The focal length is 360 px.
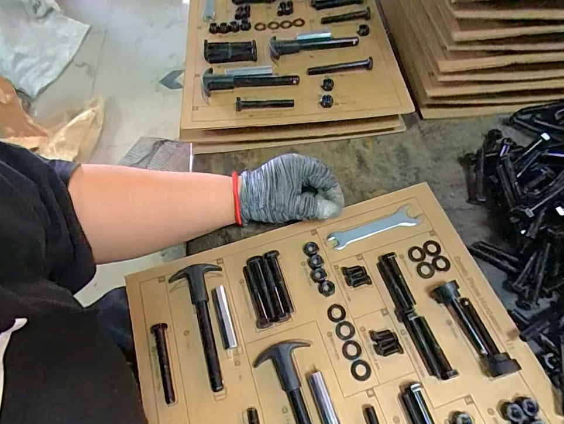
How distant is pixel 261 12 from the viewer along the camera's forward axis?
0.589 metres

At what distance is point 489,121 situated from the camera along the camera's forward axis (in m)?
0.513

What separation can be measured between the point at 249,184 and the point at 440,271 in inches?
9.28

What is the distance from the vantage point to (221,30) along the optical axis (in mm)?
571

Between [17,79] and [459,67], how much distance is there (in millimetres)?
1781

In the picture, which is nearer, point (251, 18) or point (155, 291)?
point (155, 291)

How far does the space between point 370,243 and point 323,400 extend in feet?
0.574

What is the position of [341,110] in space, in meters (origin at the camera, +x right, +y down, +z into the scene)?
(0.079, -0.134, 0.472)

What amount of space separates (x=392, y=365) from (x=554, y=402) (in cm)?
15.0

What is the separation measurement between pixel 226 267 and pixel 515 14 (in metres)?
0.451

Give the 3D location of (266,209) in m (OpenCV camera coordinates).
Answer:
(-0.017, -0.003, 0.395)

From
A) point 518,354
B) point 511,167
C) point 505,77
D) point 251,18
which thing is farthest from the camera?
point 251,18

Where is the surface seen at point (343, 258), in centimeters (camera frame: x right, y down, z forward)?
(7.1, 5.4, 41.5)

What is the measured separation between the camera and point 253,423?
336 millimetres

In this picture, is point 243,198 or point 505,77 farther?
point 505,77

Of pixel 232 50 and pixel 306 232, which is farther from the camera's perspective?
pixel 232 50

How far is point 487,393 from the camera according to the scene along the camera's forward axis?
341mm

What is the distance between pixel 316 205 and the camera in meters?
0.391

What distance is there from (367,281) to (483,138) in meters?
0.275

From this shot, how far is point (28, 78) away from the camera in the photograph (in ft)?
5.036

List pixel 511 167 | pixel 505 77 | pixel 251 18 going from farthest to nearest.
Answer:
pixel 251 18, pixel 505 77, pixel 511 167

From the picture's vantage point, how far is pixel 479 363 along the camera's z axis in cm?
35.5

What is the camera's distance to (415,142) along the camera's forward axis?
1.653ft
